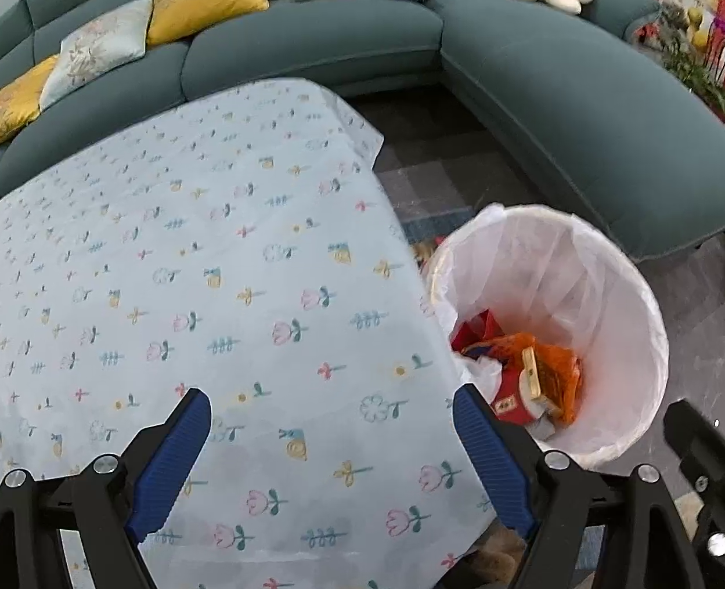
(1) depth of point 136,284
(in metres) Digits only.
Solution: 0.252
(2) Need the closer of point 518,248 and point 35,401 to the camera.
Solution: point 35,401
(3) Tell me how far it is between the floral-cloth tabletop at 143,274 and point 518,248. (in metres) Digits only.
Solution: 0.369
